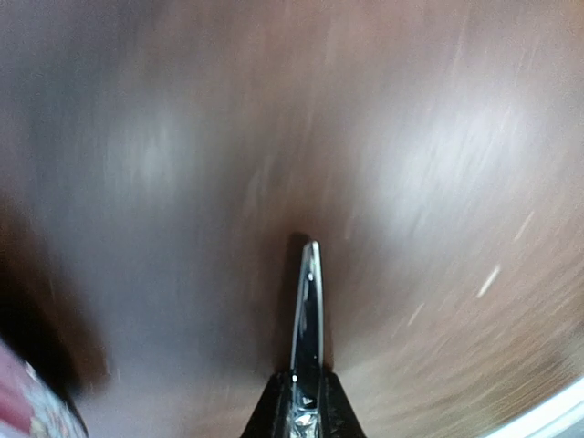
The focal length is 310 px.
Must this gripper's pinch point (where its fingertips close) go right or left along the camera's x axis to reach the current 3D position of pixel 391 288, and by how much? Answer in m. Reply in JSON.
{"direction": "right", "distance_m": 0.022}

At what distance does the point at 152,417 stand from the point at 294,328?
0.096 meters

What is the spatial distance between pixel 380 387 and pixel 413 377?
12mm

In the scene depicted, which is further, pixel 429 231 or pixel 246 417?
pixel 246 417

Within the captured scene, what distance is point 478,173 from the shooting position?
0.199ft

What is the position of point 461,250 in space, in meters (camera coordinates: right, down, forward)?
(0.041, 0.006, 0.070)

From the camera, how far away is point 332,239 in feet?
0.223

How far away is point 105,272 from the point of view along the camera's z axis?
7.2 centimetres

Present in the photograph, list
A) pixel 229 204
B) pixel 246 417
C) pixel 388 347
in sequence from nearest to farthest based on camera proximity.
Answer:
pixel 229 204
pixel 388 347
pixel 246 417

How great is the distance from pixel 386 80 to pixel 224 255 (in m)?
0.051

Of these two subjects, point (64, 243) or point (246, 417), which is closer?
point (64, 243)

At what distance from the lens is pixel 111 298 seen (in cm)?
7.6

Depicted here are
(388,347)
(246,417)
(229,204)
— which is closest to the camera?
(229,204)

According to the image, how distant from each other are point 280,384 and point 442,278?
2.18 inches

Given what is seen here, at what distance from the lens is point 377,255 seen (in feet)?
0.231

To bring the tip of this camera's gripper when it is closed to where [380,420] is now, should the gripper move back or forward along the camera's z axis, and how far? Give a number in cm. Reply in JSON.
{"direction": "forward", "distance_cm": 2.0}

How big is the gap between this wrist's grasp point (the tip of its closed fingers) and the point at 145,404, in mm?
74

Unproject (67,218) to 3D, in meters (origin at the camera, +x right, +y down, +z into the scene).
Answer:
(-0.060, -0.002, 0.064)

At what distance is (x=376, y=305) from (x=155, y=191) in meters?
0.061

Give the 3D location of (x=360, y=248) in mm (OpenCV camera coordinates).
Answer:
(14, 5, 69)

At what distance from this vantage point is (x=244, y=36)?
47 mm

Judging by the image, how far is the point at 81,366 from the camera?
0.096m

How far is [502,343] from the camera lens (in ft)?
0.299

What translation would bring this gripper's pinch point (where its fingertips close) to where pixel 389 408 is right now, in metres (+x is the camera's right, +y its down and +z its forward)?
(0.035, 0.021, 0.014)

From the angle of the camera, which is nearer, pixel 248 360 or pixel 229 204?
pixel 229 204

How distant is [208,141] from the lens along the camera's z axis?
0.186ft
